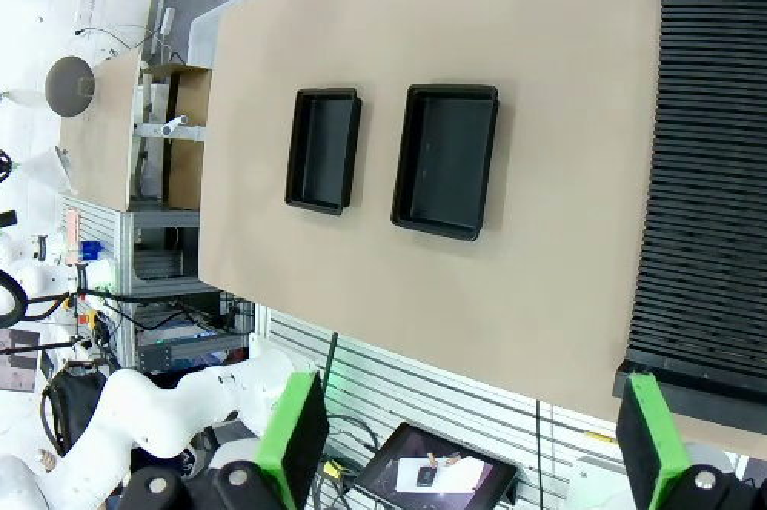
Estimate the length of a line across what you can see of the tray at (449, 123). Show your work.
Real size: about 19.1 cm
Opposite edges: (434, 234), (455, 85)
Size in pixels = sqrt((455 - 434)^2 + (234 - 85)^2) = 150 px
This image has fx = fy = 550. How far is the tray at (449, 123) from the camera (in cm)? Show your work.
Distance from the camera = focal length * real size / size in pixels = 550 * 19.1 / 150 = 70.0 cm
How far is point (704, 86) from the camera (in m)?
0.505
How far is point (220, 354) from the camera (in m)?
2.350
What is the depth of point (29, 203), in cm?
256.8
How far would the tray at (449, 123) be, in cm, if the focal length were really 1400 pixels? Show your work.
Distance from the camera = focal length * real size / size in pixels = 1400 * 19.1 / 150 = 178.3 cm
